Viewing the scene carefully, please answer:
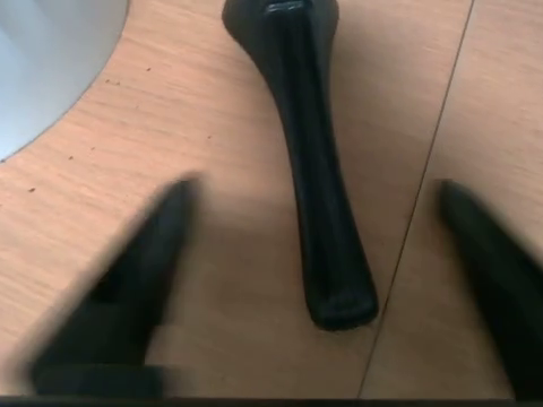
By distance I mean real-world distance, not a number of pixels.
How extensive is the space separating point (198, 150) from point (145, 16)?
0.067m

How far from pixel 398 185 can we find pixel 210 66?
8.8cm

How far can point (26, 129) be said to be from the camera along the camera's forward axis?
0.469 feet

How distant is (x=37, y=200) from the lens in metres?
0.142

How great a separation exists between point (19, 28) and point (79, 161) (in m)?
0.047

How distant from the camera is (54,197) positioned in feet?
0.466

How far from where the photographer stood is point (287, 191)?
0.444 ft

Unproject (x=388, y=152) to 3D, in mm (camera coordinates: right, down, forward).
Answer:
(44, -19, 137)

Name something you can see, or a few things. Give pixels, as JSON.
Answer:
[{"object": "long tapered black handle", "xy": [312, 170]}]

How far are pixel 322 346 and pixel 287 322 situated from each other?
14 mm

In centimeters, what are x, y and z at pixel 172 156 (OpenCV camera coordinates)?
(-3.8, -1.8, 14.2)

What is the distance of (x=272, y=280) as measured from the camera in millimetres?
128

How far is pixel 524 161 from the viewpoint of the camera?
0.132m

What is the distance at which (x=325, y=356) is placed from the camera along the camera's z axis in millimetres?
120

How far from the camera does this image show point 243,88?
14.7 centimetres
